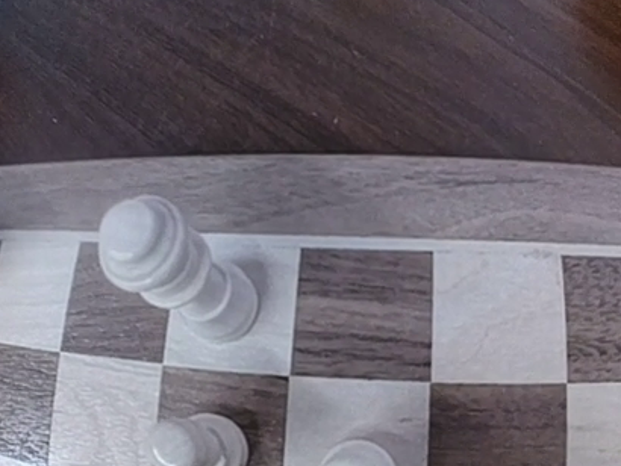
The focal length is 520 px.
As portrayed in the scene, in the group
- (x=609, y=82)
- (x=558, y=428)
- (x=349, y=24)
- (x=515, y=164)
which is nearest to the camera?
(x=558, y=428)

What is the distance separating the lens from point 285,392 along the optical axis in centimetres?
10.8

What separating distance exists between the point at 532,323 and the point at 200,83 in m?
0.134

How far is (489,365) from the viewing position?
0.103 m

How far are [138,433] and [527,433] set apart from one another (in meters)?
0.088

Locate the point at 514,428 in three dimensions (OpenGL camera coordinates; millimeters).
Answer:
(43, -42, -97)

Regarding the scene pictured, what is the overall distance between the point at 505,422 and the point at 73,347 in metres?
0.105

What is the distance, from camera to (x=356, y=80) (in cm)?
16.5

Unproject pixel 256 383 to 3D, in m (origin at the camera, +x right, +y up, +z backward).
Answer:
(-0.012, -0.033, -0.110)

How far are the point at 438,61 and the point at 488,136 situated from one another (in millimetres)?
34

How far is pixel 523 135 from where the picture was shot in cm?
14.9

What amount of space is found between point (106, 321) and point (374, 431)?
0.230 feet

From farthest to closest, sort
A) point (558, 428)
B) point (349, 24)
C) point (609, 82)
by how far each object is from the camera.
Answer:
point (349, 24) → point (609, 82) → point (558, 428)

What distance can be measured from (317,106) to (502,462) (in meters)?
0.119

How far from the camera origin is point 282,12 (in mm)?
183

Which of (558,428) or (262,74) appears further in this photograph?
(262,74)

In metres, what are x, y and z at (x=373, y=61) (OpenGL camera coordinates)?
(0.020, 0.059, -0.168)

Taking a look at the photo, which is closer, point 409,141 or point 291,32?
point 409,141

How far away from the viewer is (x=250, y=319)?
0.371ft

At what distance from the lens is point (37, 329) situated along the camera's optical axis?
12.4 centimetres

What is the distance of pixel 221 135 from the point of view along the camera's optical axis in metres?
0.165

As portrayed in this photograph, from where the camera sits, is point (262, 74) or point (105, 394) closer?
point (105, 394)

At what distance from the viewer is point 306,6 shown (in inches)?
7.17
